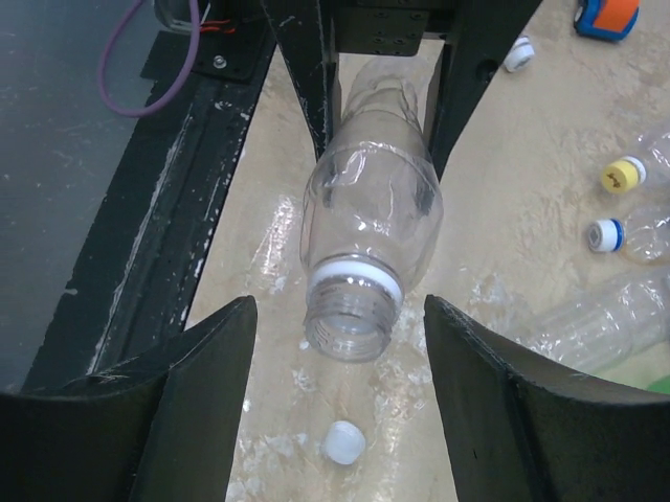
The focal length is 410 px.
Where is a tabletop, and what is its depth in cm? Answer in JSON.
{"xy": [501, 209], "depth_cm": 40.5}
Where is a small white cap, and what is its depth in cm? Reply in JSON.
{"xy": [343, 442], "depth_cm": 33.7}
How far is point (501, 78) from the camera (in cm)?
45.4
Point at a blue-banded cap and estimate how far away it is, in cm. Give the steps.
Position in the image: (605, 233)
Edge pixels: (605, 219), (605, 252)
Apparent size = 252 - 219 = 33 px
True size ≈ 3.1 cm
Depth = focal length × true size / apparent size = 410 × 3.1 / 33 = 38.5 cm
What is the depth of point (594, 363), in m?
0.307
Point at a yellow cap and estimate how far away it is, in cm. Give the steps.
Position in the image: (623, 174)
Edge pixels: (612, 163), (627, 192)
Apparent size = √((627 - 612)² + (192 - 163)²) = 33 px
True size ≈ 3.0 cm
Depth = focal length × true size / apparent size = 410 × 3.0 / 33 = 37.3 cm
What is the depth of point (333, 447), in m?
0.336
